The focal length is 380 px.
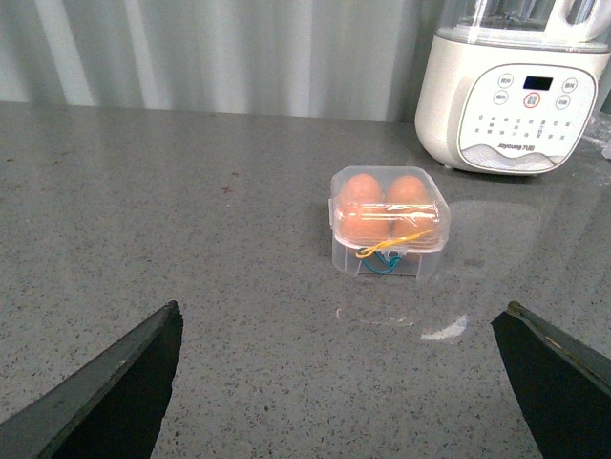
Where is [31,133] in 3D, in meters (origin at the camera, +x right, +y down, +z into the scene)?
(-0.447, -0.166, 0.616)

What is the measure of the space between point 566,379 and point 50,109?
0.917 metres

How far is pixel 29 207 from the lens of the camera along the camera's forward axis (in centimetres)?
40.8

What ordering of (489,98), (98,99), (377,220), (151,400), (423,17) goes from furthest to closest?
(98,99)
(423,17)
(489,98)
(377,220)
(151,400)

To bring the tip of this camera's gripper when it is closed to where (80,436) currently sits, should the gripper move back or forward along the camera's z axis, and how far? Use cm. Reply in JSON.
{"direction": "back", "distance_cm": 4.1}

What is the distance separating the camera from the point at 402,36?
667 millimetres

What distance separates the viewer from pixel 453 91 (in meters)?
0.480

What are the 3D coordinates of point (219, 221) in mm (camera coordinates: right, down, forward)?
(-89, -15, 398)

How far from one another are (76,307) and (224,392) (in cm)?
14.1

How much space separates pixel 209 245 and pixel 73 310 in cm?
12.4

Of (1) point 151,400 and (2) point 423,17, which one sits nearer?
(1) point 151,400

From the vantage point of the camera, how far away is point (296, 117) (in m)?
0.763

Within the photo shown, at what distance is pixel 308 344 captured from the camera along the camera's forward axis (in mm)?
261

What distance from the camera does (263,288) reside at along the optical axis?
12.24 inches

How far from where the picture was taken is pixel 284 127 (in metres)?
0.706

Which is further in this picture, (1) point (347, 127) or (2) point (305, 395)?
(1) point (347, 127)

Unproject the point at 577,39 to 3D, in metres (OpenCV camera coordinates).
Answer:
(0.324, -0.232, 0.450)

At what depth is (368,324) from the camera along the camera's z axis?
281 mm

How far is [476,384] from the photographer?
23.8 cm

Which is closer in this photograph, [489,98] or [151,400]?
[151,400]

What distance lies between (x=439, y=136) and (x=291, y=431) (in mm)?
437

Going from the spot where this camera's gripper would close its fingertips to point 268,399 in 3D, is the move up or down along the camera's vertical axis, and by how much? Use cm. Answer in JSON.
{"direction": "down", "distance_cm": 7.5}

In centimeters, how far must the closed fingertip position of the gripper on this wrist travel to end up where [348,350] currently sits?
16.8

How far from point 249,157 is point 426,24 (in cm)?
39.6

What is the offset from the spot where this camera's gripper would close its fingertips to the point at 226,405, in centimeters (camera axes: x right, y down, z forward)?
(-5.4, 7.7, 11.7)

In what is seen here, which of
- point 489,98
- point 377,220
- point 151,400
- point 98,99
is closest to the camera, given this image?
point 151,400

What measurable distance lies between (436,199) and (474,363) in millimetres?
137
